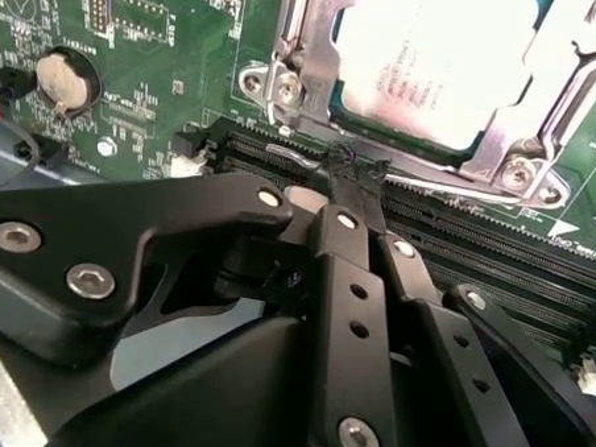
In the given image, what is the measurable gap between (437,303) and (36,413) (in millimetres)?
78

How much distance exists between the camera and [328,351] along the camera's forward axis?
0.075 metres

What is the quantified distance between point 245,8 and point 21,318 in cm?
11.1

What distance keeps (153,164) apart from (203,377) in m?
0.138

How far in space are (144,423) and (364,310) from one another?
41 millimetres

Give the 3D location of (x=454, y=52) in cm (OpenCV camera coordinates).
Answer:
(3.8, -4.2, 12.8)

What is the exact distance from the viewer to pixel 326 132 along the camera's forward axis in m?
0.160

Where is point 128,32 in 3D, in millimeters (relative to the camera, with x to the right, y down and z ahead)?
(-54, -61, 165)

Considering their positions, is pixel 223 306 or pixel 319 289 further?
pixel 223 306

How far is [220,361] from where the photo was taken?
74 mm

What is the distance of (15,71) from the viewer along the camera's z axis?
187 mm

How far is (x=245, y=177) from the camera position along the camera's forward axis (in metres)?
0.117

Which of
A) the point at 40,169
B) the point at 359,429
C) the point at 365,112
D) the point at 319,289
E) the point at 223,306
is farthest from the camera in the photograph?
the point at 40,169

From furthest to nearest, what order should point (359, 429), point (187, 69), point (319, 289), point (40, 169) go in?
1. point (40, 169)
2. point (187, 69)
3. point (319, 289)
4. point (359, 429)

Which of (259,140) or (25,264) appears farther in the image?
(259,140)

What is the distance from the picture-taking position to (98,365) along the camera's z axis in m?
0.071

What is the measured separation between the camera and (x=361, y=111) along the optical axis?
0.478ft

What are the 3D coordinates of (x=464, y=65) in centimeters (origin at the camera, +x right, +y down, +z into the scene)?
(4.2, -3.9, 12.9)

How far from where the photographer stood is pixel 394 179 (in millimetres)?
162

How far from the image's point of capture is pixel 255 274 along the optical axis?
11.3 cm

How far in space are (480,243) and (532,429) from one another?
7.9 centimetres

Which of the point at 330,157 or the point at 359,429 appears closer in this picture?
the point at 359,429
